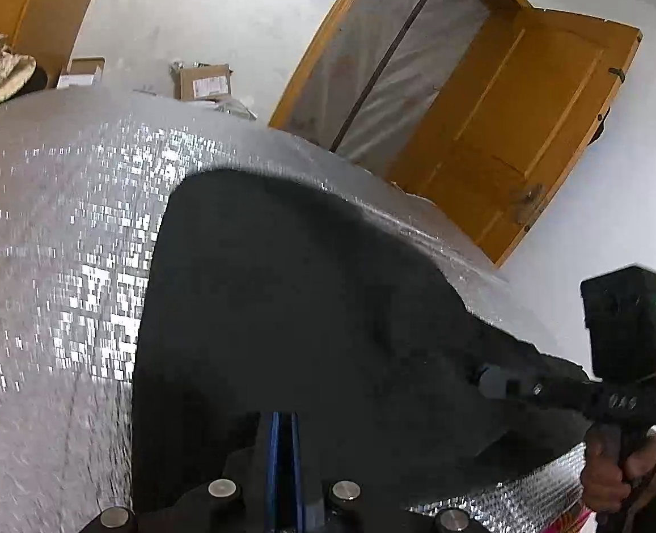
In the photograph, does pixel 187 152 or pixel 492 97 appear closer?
pixel 187 152

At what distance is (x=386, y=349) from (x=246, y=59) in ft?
4.826

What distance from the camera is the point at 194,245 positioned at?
7.39 inches

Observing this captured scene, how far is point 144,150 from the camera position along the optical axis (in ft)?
0.956

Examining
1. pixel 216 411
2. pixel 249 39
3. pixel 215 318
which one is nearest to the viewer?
pixel 216 411

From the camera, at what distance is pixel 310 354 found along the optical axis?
0.155 meters

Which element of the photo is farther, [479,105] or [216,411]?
[479,105]

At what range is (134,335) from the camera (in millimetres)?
129

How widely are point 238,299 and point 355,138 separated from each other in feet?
6.247

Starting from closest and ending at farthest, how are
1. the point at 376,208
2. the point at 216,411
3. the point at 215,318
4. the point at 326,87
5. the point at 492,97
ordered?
the point at 216,411, the point at 215,318, the point at 376,208, the point at 492,97, the point at 326,87

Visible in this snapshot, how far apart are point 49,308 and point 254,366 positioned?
9.6 centimetres

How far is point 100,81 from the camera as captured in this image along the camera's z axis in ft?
3.506

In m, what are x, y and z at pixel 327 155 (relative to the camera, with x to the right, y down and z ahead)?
(0.003, -0.229, 0.692)

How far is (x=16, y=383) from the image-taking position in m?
0.081

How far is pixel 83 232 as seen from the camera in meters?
0.162

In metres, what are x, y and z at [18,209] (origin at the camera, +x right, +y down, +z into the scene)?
(-0.182, -0.046, 0.147)

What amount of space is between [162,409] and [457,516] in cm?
10.1

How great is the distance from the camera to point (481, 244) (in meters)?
1.305

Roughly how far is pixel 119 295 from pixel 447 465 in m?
0.178

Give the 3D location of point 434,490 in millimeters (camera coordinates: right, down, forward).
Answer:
(53, 99, 130)

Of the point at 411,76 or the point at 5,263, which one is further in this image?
the point at 411,76

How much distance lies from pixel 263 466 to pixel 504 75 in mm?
1879

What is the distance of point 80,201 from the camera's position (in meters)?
0.184
